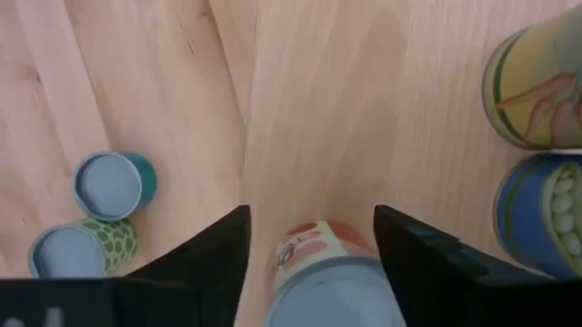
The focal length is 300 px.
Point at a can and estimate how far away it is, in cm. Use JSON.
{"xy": [532, 76], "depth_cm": 13.3}
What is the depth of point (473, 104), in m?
0.167
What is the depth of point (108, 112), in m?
0.296
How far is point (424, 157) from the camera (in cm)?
16.5
